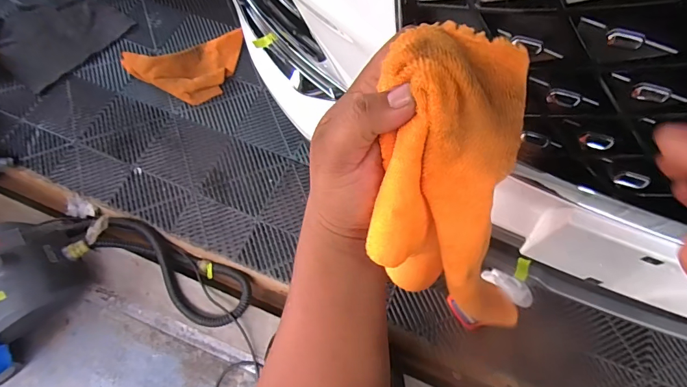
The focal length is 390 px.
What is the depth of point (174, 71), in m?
1.200
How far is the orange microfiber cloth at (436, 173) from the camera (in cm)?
26.3
